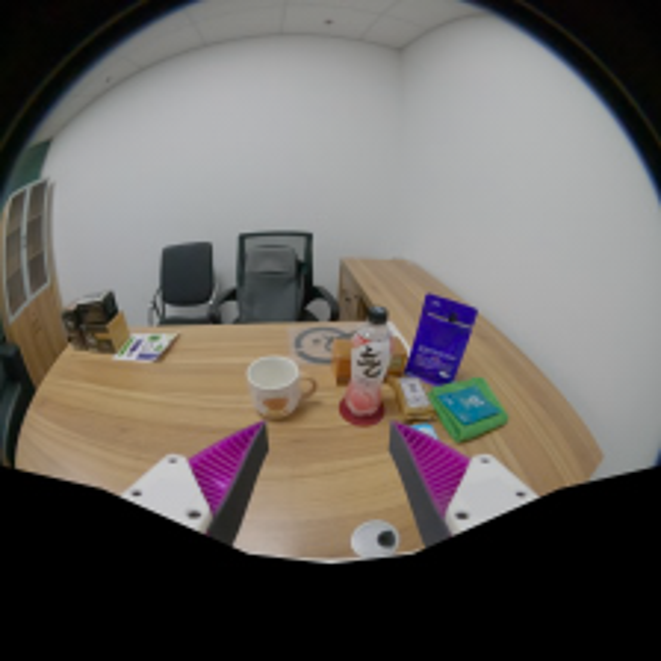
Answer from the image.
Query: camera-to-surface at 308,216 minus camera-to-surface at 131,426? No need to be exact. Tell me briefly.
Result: Around 1.26 m deeper.
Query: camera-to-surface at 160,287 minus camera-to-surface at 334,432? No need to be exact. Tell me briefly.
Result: Around 0.94 m deeper.
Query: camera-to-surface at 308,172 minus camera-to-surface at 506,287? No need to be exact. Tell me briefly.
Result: Around 0.66 m deeper.
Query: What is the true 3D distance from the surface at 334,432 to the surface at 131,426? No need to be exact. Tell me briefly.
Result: Roughly 0.41 m in a straight line.
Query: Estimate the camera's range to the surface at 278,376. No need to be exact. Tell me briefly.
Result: 0.48 m from the camera.
